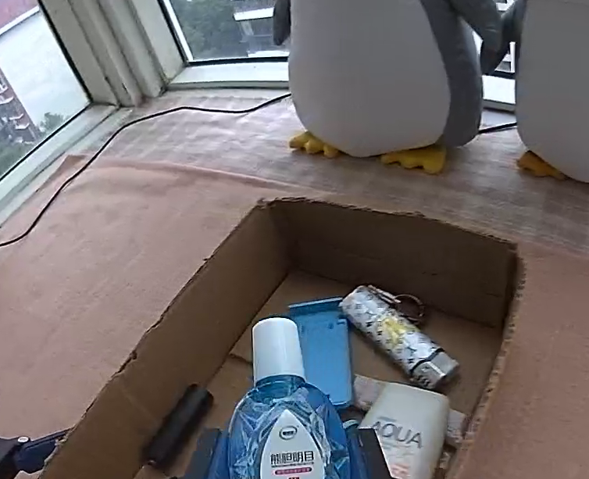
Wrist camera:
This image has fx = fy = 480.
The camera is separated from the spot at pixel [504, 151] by 16 in.
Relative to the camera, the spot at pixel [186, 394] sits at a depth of 11 in.
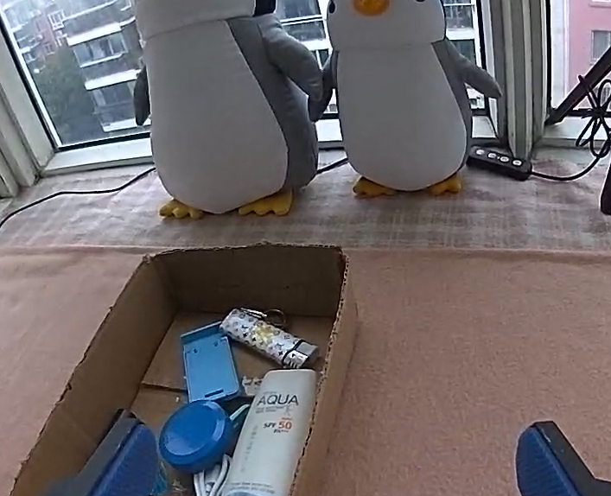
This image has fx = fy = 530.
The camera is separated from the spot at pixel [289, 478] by 11 in.
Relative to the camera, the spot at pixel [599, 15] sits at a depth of 18 in.
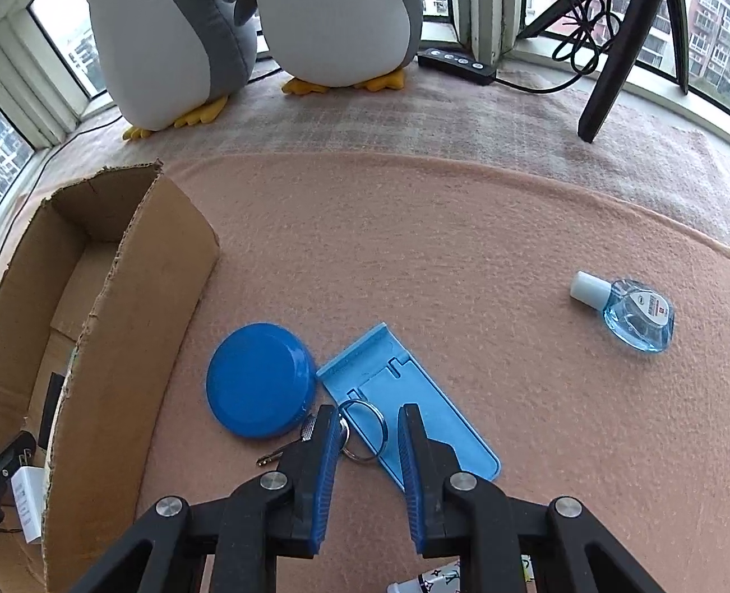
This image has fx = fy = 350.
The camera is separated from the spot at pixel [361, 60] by 9 in.
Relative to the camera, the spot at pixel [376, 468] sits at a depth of 5 in.
